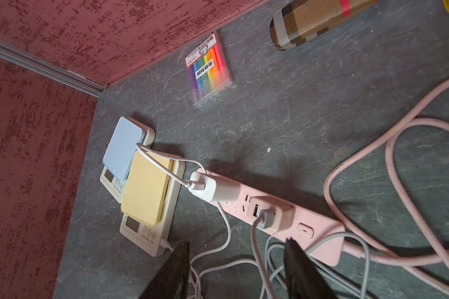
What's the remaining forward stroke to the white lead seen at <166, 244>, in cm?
17.6

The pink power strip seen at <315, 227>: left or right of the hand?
right

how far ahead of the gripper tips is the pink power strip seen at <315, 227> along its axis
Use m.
0.099

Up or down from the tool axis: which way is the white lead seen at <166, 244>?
down

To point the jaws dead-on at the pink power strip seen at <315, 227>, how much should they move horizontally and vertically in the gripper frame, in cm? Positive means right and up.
(9.2, -9.5)

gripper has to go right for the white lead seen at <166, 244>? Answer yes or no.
no

